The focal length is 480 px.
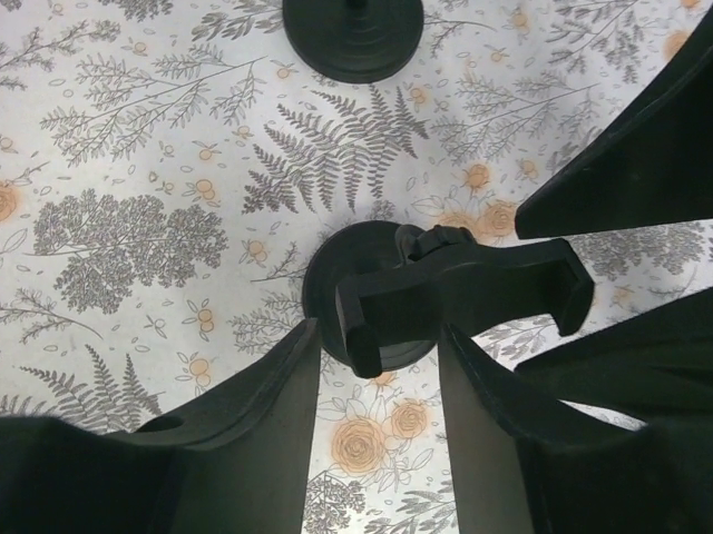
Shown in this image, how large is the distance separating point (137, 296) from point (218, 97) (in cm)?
16.0

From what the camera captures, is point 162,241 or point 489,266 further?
point 162,241

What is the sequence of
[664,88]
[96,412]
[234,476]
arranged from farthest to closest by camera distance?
[96,412] > [664,88] > [234,476]

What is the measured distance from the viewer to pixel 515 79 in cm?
39.4

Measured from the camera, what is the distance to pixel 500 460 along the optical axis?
0.066 meters

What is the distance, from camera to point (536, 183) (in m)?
0.385

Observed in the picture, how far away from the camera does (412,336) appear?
15.3 centimetres

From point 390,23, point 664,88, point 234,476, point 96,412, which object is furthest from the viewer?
point 390,23

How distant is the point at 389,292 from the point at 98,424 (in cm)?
28.9

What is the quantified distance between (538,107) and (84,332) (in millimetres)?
390

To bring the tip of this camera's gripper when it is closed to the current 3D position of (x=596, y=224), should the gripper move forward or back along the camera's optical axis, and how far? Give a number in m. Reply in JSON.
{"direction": "forward", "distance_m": 0.025}

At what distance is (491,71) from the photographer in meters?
0.393

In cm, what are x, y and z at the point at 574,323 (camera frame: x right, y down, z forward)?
(7.0, 1.8, 14.8)

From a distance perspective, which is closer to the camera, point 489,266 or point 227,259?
point 489,266

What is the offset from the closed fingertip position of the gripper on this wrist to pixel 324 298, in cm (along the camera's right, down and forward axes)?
(-3.0, 0.3, 20.0)

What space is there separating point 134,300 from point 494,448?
331 millimetres

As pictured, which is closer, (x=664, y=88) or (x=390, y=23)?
(x=664, y=88)

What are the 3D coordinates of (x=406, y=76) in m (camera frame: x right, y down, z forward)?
(0.041, -0.155, 0.387)

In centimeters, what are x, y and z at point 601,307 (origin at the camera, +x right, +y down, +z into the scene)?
(20.0, 3.3, 37.6)

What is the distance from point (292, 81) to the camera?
0.378 metres

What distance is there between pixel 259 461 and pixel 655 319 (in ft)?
0.298

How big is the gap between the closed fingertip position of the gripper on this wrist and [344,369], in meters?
0.215

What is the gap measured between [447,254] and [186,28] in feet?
1.089

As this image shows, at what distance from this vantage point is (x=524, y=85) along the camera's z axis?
1.293 ft

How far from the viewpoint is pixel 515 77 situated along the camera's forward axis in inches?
15.54

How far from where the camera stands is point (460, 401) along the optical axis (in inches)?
4.06

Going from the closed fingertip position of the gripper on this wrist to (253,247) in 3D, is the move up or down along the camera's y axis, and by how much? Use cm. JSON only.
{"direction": "up", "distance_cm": 3.5}
